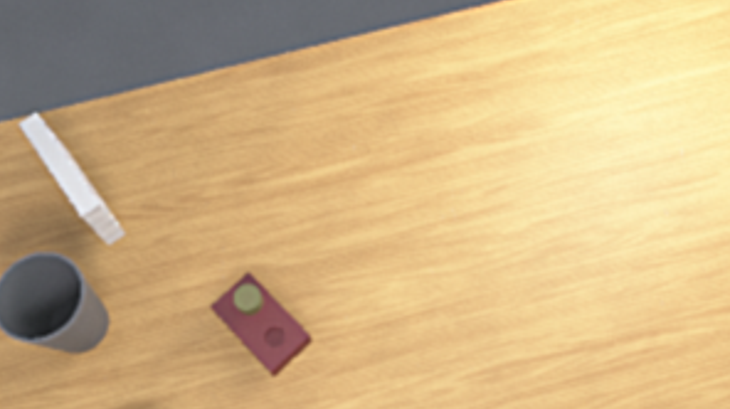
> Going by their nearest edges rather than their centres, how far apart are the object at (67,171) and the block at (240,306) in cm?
14 centimetres
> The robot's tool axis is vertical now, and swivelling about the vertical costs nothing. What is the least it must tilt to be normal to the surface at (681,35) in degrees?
0 deg
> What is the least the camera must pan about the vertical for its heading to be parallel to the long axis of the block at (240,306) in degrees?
42 deg
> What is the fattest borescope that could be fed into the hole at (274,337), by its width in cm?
2 centimetres
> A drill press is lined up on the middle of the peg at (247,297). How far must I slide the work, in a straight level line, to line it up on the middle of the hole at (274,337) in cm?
4 centimetres
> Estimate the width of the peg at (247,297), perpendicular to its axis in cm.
3 centimetres
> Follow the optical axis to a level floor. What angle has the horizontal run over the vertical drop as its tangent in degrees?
24 deg
